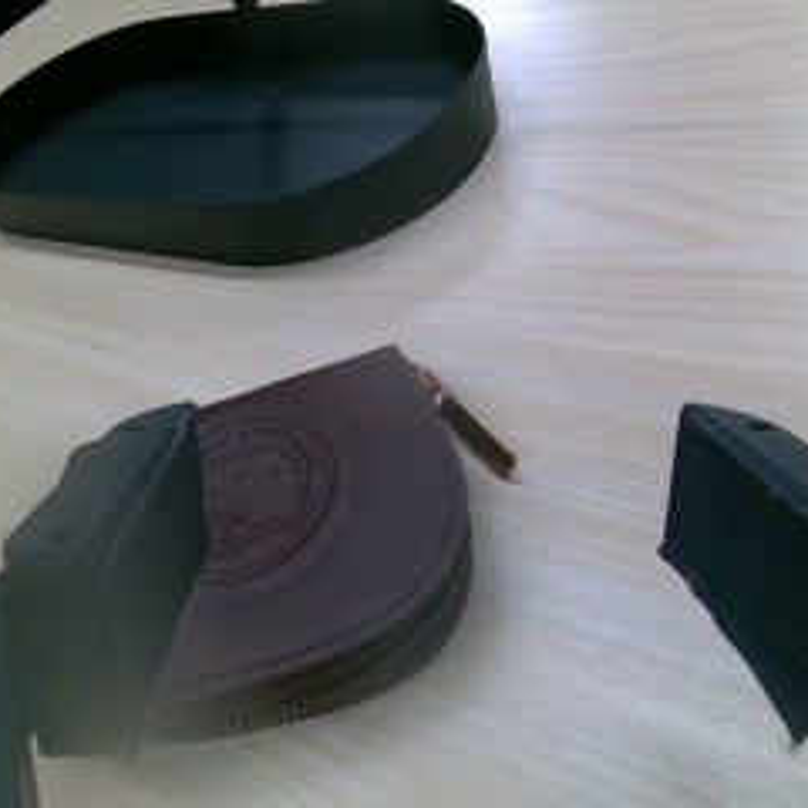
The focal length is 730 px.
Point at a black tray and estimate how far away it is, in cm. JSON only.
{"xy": [247, 136], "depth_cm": 35.1}
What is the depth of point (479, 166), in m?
0.285
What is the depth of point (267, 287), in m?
0.272
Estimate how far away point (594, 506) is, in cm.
17.9
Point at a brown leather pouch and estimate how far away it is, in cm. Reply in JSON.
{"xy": [331, 590], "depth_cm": 15.5}
